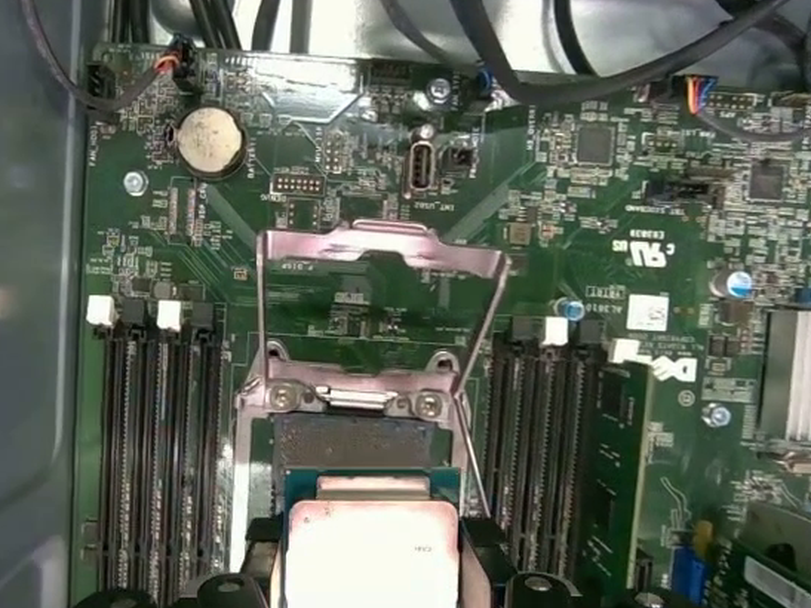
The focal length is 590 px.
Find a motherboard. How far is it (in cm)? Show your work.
Pixel: (647, 233)
Opposite edges: (87, 323), (767, 345)
Size in the image = √((767 − 87)² + (345 − 323)²) = 680 px
Real size ≈ 22.1 cm
Distance = focal length × real size / size in the image = 590 × 22.1 / 680 = 19.2 cm
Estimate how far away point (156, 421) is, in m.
0.190
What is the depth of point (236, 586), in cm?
10.6
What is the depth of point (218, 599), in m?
0.100
